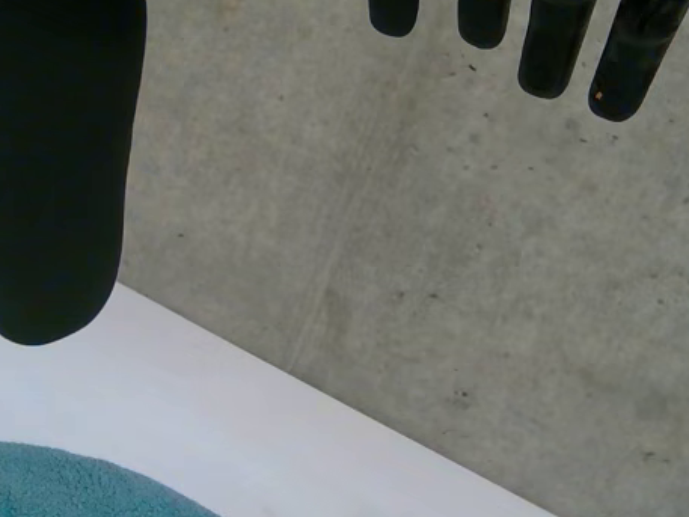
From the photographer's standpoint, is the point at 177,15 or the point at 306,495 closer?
the point at 306,495

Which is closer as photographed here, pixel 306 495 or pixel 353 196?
pixel 306 495

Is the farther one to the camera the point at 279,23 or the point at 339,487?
the point at 279,23

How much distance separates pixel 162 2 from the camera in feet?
2.602

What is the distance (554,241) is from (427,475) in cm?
28.5

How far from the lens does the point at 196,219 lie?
79.3 centimetres

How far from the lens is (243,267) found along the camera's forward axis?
772 mm

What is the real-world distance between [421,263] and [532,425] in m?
0.220

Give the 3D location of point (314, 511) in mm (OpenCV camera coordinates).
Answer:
(-25, 214, 510)

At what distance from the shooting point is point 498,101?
647 mm

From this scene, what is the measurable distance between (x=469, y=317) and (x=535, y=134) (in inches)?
8.50

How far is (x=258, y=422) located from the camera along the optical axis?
0.613 m

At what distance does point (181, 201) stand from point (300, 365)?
0.270m

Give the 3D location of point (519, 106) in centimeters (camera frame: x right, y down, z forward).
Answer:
(19.2, -16.7, 63.9)

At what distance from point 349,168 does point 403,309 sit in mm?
181

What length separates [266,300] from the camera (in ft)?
2.504

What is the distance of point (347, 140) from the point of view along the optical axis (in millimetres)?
712

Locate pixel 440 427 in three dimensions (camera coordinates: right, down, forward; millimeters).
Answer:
(113, 196, 693)

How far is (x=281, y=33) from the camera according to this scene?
0.734m

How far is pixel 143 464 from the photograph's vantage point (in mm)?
488

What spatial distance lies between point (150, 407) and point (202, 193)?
31.4 centimetres
